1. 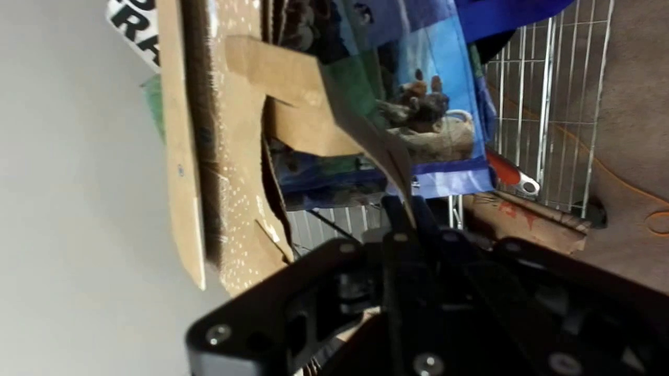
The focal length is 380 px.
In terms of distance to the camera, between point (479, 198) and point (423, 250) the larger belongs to point (479, 198).
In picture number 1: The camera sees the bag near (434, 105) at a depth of 330 mm.
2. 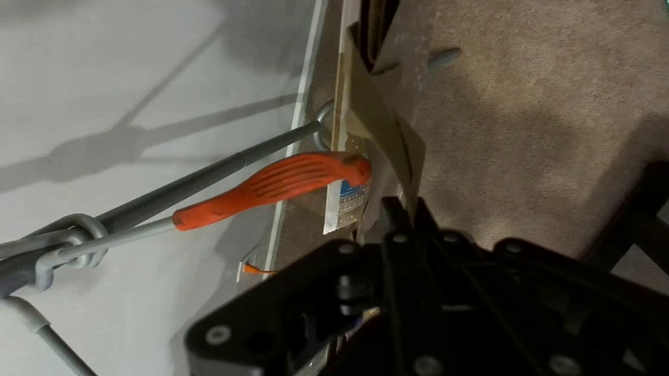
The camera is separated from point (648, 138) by 1115 mm.
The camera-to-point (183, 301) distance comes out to 975 mm.
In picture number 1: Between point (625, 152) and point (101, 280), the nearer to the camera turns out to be point (101, 280).
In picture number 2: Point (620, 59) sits 1076 mm from the camera.
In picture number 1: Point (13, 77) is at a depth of 644 mm.
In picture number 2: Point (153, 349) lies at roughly 907 mm from the camera.
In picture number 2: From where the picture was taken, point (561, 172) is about 1205 mm away.
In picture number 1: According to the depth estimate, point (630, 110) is 1107 mm from the camera.
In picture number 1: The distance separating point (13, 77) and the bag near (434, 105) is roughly 710 mm.
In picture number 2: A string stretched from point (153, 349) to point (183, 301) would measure 123 mm.
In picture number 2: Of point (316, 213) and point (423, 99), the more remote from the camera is point (316, 213).
